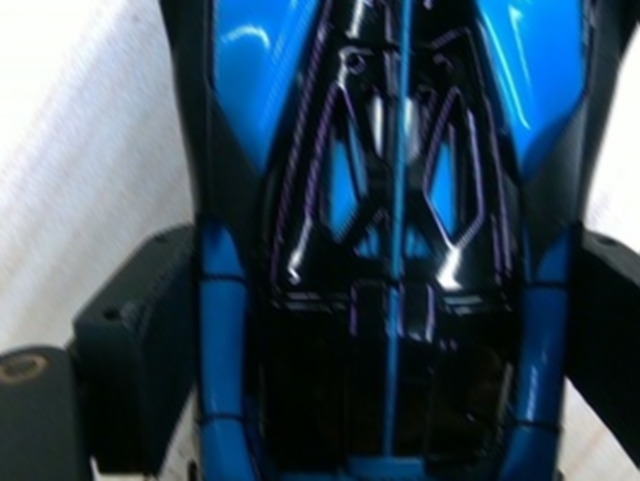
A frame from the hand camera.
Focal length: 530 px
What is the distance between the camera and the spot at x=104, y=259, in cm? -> 11.5cm
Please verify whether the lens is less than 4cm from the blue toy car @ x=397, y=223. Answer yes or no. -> No
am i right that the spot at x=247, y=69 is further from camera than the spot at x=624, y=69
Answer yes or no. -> No
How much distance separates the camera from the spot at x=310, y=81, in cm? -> 7.0cm
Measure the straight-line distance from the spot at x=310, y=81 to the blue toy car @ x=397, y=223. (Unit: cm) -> 2.3cm
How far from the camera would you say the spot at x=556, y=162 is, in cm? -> 7.0cm
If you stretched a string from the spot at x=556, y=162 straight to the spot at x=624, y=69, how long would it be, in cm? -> 4.8cm
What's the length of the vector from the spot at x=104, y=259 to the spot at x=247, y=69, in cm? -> 6.5cm
